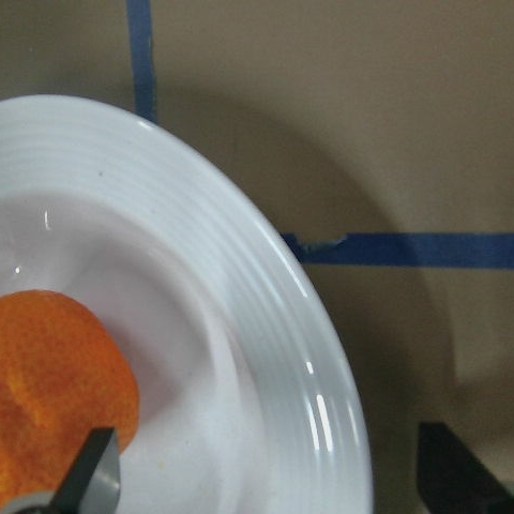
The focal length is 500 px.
1. Is the pointing axis of your fingers within 5.1 cm of the white round plate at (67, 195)?
No
